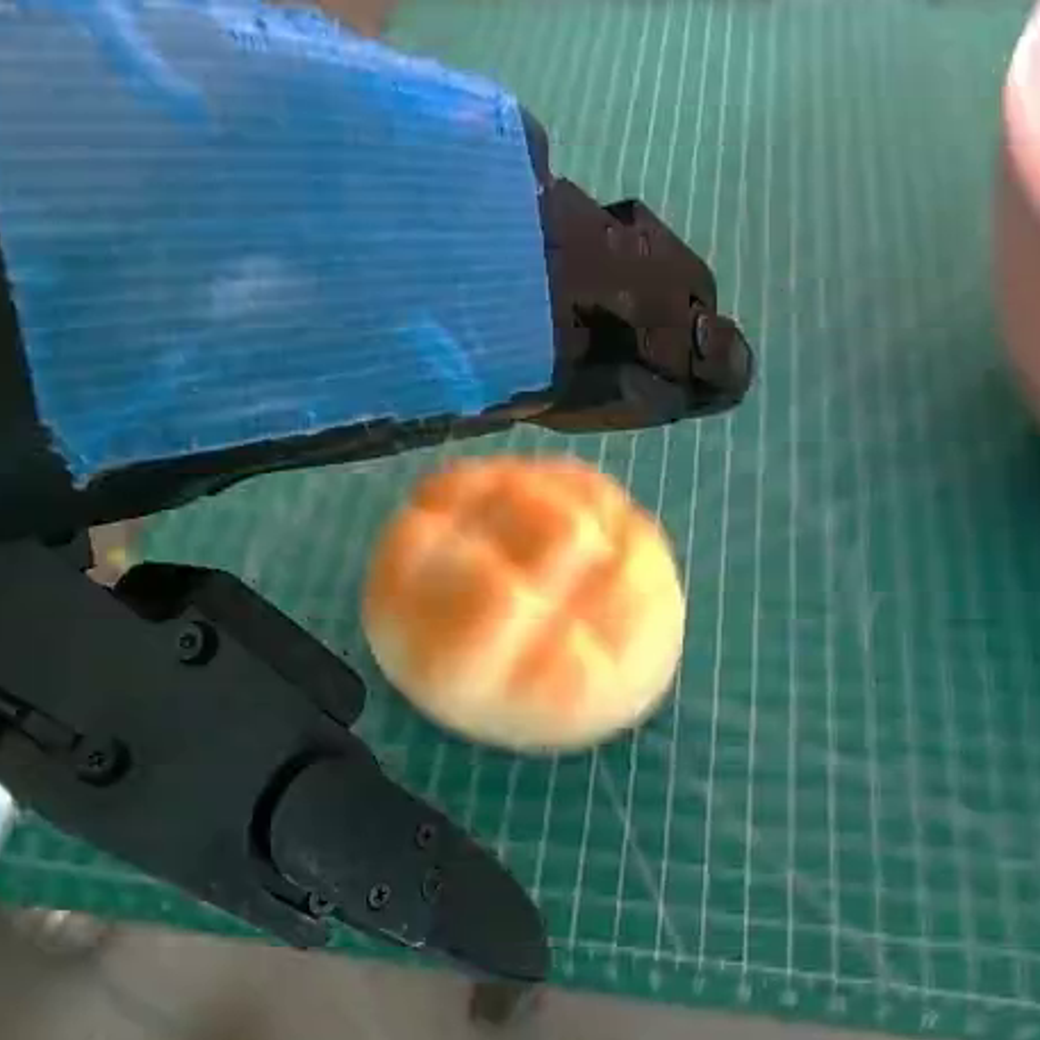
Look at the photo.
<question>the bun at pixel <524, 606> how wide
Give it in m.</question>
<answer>0.073 metres</answer>
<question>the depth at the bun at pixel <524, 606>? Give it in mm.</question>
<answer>189 millimetres</answer>
